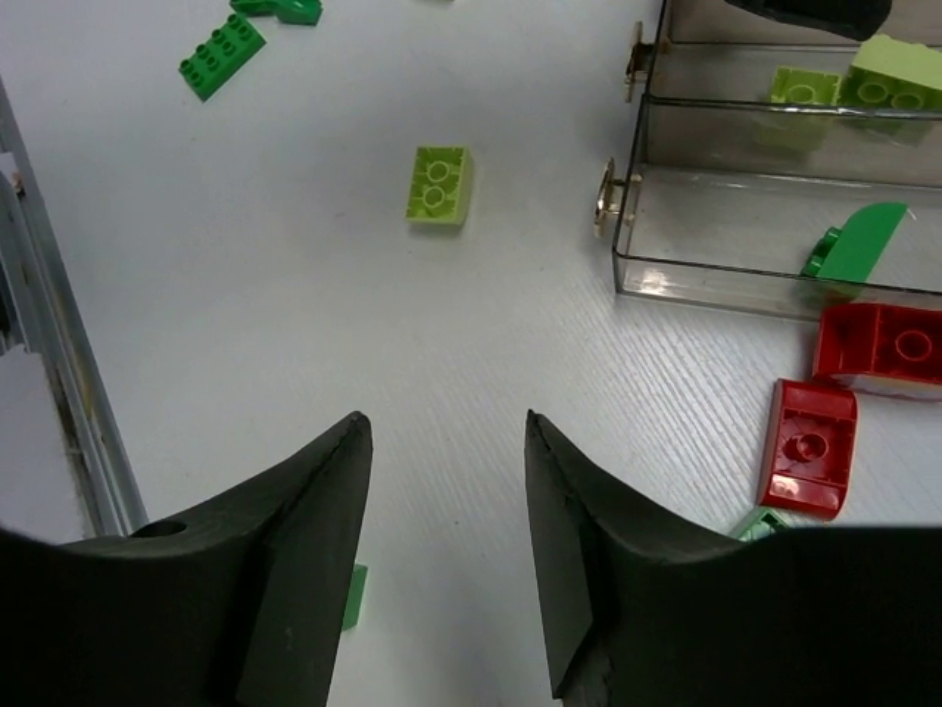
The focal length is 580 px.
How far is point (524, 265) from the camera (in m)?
0.336
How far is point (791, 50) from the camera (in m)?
0.319
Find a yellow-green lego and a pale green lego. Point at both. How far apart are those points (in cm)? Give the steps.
Yellow-green lego: pixel (443, 173), depth: about 34.5 cm
Pale green lego: pixel (894, 74), depth: about 27.1 cm
Gap in the image plane: about 21.9 cm
Depth gap = 34.5 - 27.1 = 7.4 cm
Total distance = sqrt(gap in the image plane^2 + depth gap^2) = sqrt(21.9^2 + 7.4^2) = 23.1 cm
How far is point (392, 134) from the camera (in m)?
0.377
